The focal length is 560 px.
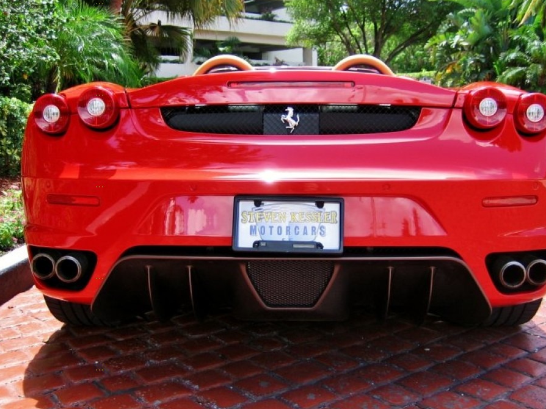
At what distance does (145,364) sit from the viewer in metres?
2.49

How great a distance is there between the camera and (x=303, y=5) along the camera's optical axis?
96.8 ft

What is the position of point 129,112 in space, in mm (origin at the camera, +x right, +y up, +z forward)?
(-570, 368, 2255)

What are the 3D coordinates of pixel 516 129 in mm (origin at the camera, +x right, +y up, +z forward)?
(952, 294, 2171)

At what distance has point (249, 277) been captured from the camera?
7.07ft

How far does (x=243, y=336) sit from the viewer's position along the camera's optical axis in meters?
2.78

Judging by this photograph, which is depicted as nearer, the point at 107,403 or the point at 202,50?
the point at 107,403

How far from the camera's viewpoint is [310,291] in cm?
221

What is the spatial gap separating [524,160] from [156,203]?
1.40m

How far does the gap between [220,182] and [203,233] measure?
0.65ft

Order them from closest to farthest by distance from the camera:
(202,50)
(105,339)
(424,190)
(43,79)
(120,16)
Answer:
(424,190) < (105,339) < (43,79) < (120,16) < (202,50)

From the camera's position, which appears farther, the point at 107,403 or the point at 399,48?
the point at 399,48

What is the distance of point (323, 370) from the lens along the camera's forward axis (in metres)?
2.40

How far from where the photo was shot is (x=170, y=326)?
2.93m

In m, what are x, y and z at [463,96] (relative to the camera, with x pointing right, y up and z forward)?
(0.75, 0.43, 2.19)

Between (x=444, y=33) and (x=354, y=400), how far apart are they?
2448 cm

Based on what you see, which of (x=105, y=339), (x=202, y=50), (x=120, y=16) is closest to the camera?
(x=105, y=339)

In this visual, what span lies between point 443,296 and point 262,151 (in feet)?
3.08

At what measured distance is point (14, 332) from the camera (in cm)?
291

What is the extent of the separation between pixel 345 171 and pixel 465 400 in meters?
1.00

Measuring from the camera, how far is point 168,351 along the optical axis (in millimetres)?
2623

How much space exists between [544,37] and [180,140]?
2025 cm
